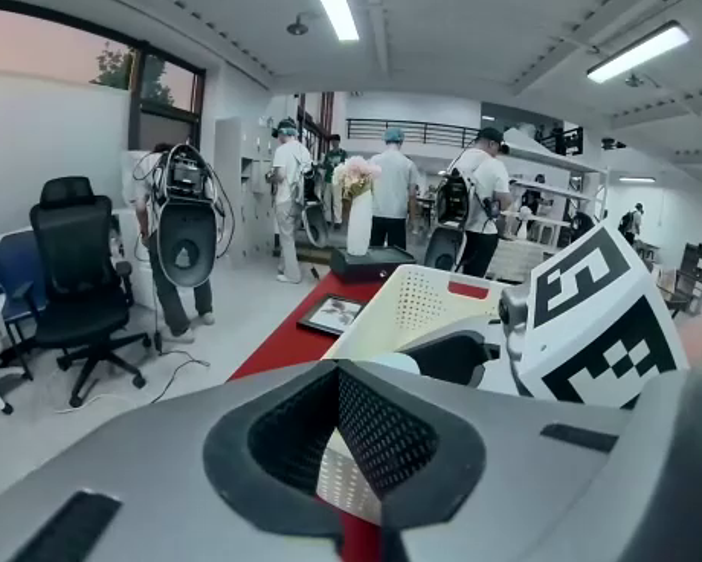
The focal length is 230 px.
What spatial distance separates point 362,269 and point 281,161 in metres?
1.919

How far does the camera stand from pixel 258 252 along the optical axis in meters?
2.971

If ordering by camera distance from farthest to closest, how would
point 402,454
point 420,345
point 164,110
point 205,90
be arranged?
point 205,90, point 164,110, point 420,345, point 402,454

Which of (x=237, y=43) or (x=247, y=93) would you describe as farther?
(x=247, y=93)

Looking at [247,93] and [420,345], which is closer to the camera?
[420,345]

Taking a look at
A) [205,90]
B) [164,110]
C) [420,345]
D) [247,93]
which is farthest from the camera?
[247,93]

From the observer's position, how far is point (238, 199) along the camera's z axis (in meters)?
2.383

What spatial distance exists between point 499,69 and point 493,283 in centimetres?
358.3

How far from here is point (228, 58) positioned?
5.977 ft

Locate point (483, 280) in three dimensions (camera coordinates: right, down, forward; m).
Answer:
(0.230, 0.003, 0.380)

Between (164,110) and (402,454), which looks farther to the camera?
(164,110)

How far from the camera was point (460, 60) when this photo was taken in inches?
79.39

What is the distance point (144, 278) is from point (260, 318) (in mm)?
1022

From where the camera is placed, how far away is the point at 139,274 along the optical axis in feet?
4.762

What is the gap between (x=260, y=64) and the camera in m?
2.363

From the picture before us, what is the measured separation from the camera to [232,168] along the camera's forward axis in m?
2.269

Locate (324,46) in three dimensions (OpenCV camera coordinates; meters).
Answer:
(-0.280, -2.902, 2.008)

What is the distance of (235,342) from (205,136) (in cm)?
252.3

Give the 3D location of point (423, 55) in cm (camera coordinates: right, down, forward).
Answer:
(98.6, -277.6, 205.7)

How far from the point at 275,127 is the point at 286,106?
1316 millimetres

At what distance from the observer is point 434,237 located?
1765 mm

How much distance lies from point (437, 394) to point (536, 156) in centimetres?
370.5

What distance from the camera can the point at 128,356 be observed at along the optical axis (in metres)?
1.100
